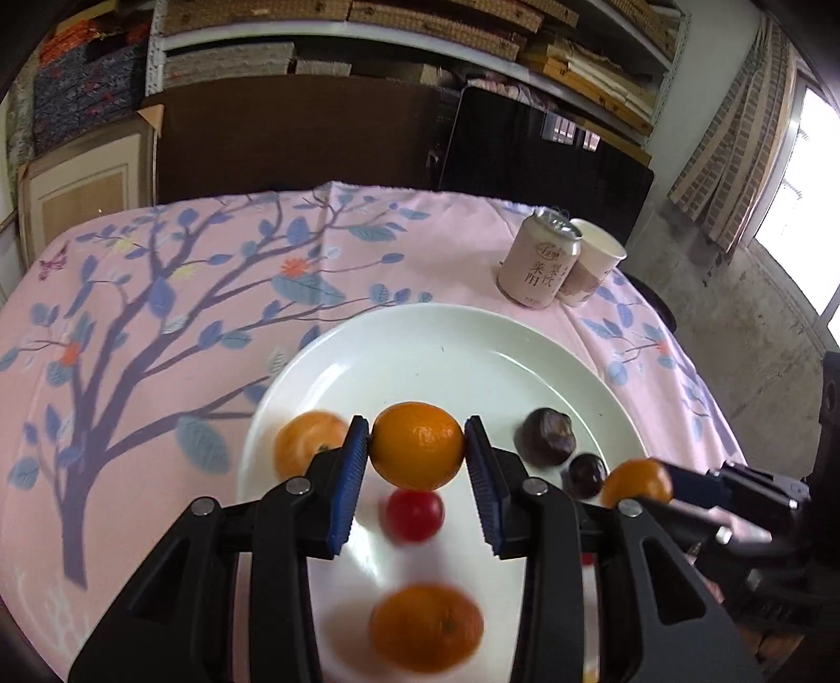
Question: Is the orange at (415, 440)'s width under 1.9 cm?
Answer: No.

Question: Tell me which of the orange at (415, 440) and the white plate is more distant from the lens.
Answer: The white plate.

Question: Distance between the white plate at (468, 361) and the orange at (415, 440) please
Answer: 13 cm.

